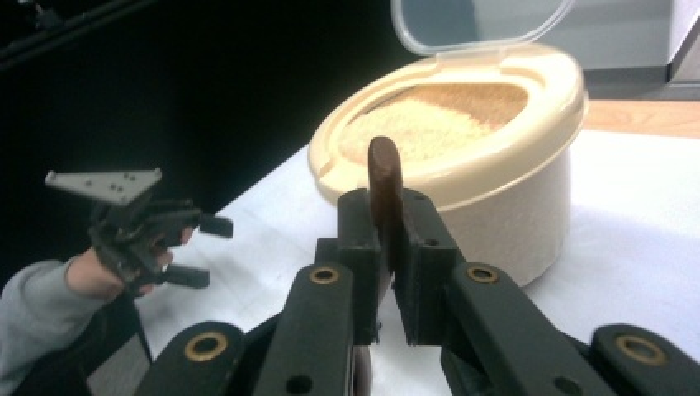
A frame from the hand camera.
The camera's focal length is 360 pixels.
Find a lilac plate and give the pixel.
not in this picture
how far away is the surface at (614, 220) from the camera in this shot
300 mm
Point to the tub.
(496, 205)
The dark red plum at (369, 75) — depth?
no dark red plum visible
